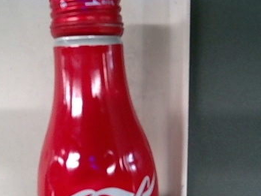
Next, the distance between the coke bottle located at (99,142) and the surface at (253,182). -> 10.6 cm.
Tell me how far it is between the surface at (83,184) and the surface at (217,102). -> 9.5 cm.
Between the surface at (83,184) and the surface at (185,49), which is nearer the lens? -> The surface at (83,184).
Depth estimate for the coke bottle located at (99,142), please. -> 9.8 cm.
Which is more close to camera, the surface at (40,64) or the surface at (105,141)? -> The surface at (105,141).
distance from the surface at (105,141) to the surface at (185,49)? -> 8.3 cm.
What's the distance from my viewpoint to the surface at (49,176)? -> 10.0 cm.
